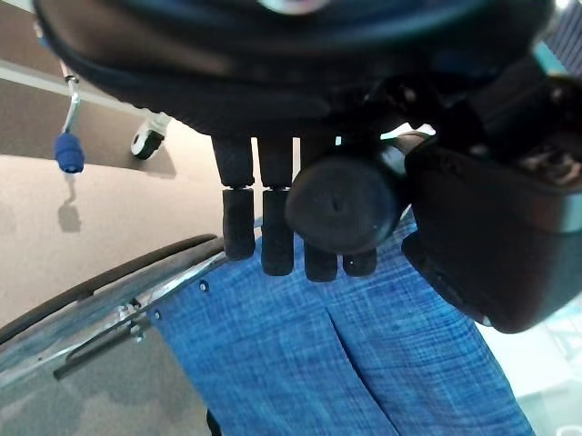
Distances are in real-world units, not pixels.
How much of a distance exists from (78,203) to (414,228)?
60.7 cm

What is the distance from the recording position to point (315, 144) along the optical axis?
0.284ft

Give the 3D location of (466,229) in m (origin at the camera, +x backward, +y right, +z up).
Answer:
(-0.066, 0.039, -0.001)

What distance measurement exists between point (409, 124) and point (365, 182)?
21 millimetres

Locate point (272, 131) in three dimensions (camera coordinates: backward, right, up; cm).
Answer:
(-8.3, -1.0, 2.9)

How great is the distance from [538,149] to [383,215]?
3.4cm

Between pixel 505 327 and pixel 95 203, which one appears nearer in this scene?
pixel 505 327

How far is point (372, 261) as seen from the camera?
0.131 m

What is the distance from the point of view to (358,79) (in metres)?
0.054

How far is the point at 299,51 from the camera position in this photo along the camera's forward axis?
47mm

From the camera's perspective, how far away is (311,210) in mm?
80

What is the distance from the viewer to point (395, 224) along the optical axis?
77mm

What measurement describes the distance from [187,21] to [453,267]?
8.0 cm

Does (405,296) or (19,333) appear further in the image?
(19,333)

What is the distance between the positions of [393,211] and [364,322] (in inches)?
6.50

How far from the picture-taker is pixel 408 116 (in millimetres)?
70

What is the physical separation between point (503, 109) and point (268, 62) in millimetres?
45

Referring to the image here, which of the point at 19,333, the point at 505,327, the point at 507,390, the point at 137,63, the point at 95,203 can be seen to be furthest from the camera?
the point at 95,203

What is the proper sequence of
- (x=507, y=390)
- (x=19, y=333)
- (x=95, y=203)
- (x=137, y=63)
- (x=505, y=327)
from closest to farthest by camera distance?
(x=137, y=63) < (x=505, y=327) < (x=507, y=390) < (x=19, y=333) < (x=95, y=203)

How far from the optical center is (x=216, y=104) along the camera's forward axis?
0.061 m

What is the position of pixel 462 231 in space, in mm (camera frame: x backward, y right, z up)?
(-68, 38, -1)

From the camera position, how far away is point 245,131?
3.28 inches

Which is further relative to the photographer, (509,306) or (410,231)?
(410,231)
